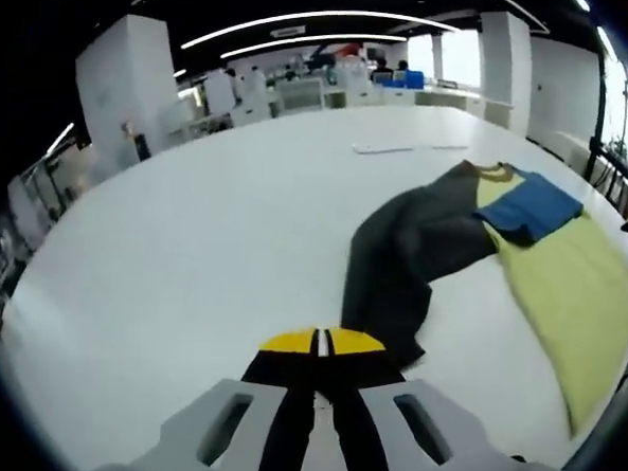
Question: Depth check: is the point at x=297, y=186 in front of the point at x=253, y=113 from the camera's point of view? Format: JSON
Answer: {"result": true}

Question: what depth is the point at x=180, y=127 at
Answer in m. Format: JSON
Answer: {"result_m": 1.89}

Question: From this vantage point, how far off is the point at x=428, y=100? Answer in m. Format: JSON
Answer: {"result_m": 2.48}

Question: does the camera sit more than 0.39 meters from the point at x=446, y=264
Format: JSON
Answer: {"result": false}

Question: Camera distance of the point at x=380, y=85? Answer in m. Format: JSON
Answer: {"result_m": 2.23}

